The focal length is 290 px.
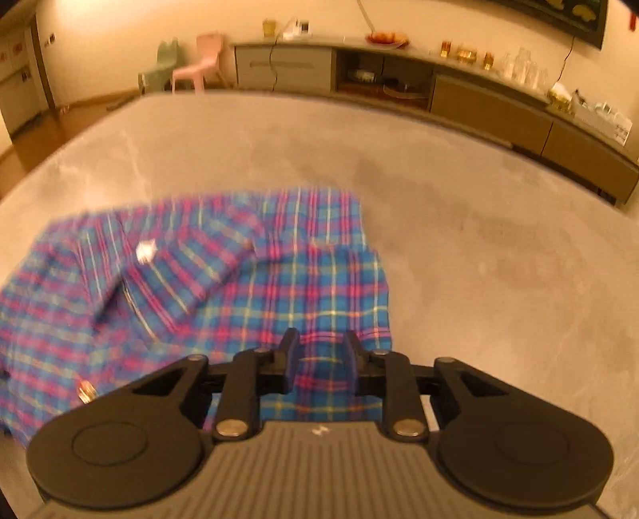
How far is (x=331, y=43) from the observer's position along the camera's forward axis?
113.4 cm

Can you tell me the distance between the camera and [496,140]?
3.555ft

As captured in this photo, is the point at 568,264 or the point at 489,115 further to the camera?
the point at 489,115

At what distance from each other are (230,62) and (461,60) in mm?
1543

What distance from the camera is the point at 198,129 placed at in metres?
0.418

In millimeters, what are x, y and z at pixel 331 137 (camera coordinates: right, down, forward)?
(15, -181, 376)

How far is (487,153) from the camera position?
37.5 centimetres

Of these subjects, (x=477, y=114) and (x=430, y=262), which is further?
(x=477, y=114)

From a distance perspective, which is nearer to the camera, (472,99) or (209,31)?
(472,99)

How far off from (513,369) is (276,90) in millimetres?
1680

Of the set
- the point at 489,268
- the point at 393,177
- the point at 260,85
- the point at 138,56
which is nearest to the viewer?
the point at 489,268

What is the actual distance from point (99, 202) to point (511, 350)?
479mm

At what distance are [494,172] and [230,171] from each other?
34.3cm

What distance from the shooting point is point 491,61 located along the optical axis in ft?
3.420

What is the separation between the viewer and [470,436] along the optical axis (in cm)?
4.9

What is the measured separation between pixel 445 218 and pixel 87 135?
2.483ft

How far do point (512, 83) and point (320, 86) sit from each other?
3.136 ft

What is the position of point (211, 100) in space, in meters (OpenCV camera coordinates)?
(-0.228, -0.361, 0.522)

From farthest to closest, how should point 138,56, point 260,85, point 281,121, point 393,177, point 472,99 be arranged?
point 138,56 → point 260,85 → point 472,99 → point 281,121 → point 393,177

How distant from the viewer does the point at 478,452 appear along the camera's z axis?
0.045m

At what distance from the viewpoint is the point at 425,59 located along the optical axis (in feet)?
3.322

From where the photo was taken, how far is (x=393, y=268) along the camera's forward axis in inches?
9.39

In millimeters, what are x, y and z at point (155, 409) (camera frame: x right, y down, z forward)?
(-38, 32, 56)
